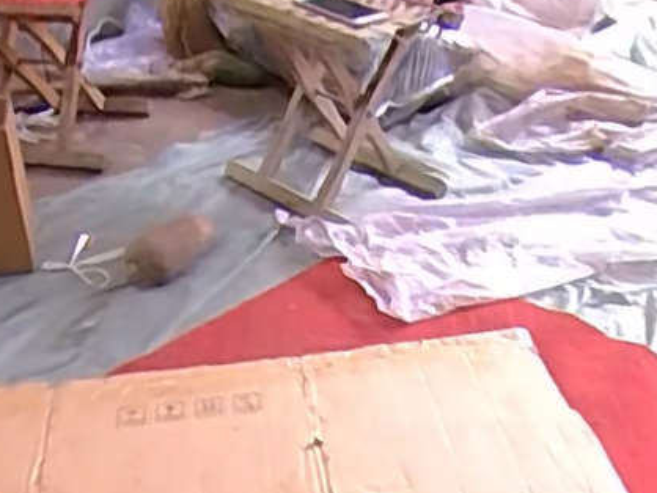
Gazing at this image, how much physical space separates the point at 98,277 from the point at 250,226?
266 mm

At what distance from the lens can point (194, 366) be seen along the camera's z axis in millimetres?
1156

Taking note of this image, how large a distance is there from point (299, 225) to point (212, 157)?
14.67 inches

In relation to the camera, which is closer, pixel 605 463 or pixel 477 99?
pixel 605 463

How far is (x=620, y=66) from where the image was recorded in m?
1.825

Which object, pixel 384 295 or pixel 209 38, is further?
pixel 209 38

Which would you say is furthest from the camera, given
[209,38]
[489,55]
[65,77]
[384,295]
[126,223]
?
[209,38]

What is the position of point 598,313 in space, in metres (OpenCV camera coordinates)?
(0.378, 0.094, 1.261)

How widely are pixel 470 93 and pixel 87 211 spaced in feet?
2.679

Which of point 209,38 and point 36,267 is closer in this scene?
point 36,267

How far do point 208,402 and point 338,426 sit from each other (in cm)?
16.2

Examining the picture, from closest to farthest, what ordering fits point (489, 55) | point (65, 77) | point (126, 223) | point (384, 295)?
point (384, 295), point (126, 223), point (65, 77), point (489, 55)

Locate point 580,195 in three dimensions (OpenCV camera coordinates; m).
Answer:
(0.433, -0.088, 1.538)

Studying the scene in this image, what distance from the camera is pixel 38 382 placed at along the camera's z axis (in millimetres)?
1140

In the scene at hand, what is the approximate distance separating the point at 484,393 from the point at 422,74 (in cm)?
88.0

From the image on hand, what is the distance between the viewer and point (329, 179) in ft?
5.434

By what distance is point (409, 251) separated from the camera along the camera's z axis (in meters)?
1.392

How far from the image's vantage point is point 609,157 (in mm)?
1727

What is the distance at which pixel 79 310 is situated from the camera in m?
1.286

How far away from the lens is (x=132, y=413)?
1.101 metres

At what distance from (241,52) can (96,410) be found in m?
1.214

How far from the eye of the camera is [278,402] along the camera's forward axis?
1.107 meters

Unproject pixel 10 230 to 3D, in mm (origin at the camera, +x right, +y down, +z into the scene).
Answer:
(-479, -25, 1353)
